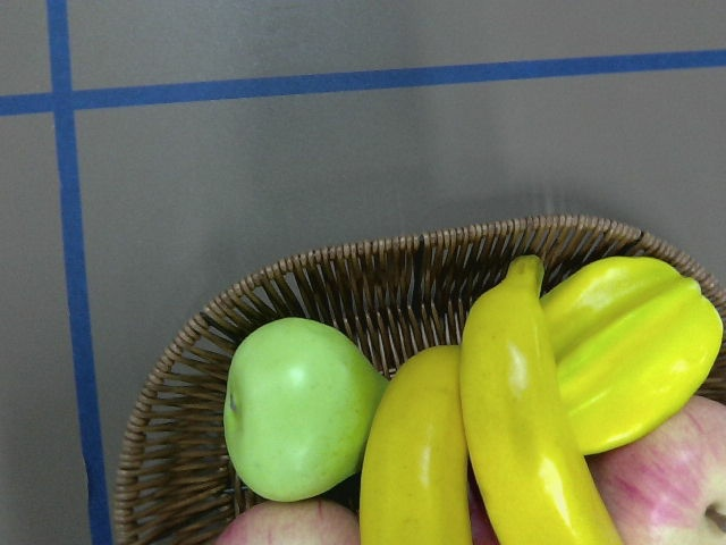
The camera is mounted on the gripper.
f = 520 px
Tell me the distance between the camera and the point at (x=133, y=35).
~10.4 inches
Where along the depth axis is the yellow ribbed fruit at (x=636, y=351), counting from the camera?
~7.6 inches
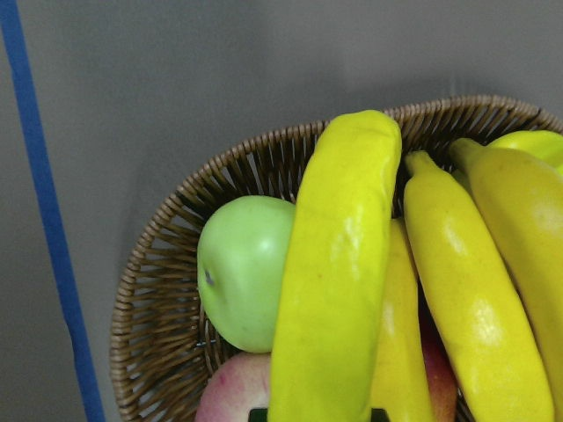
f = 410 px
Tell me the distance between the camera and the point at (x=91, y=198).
~9.3 inches
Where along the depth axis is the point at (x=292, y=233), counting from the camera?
~5.6 inches
